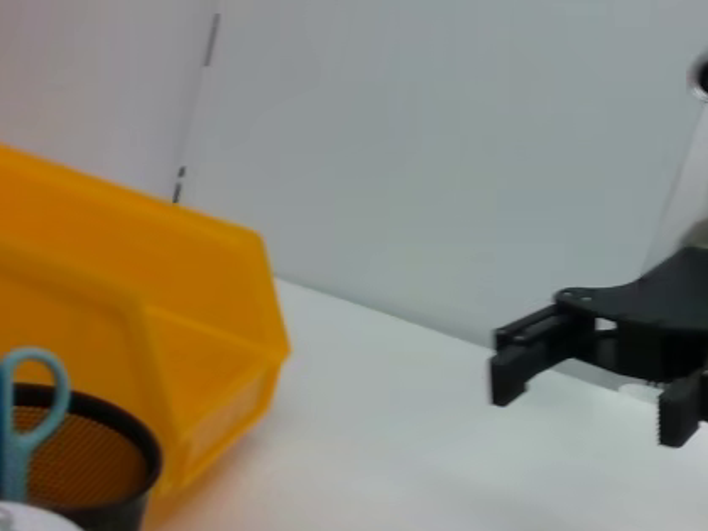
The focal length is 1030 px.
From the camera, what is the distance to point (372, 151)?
86.6 centimetres

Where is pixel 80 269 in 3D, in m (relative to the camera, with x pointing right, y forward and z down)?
(-0.120, 0.455, 0.002)

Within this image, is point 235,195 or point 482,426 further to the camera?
point 235,195

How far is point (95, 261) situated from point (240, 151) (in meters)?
0.31

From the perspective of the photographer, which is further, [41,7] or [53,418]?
[41,7]

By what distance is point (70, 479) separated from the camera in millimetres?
380

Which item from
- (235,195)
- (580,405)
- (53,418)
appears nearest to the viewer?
(53,418)

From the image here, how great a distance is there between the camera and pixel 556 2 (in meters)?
0.81

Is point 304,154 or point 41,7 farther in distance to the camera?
point 304,154

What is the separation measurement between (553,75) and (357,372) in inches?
11.36

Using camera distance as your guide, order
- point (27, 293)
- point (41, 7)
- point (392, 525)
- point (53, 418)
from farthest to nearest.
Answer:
point (41, 7), point (392, 525), point (27, 293), point (53, 418)

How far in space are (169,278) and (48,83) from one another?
0.575 ft

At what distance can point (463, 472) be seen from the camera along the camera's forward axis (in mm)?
630

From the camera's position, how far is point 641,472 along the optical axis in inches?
27.45

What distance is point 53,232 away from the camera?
60.1cm

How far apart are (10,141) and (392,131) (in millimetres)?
324

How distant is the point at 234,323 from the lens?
58.1 cm

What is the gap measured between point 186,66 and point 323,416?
34.9cm

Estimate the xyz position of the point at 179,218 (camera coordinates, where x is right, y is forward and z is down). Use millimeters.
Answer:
(-97, 578, -26)

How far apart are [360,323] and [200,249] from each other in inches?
11.13

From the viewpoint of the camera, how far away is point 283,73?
34.18 inches

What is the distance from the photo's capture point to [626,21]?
79.8cm

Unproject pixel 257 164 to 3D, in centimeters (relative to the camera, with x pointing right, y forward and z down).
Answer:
(-8.3, 89.1, -8.7)
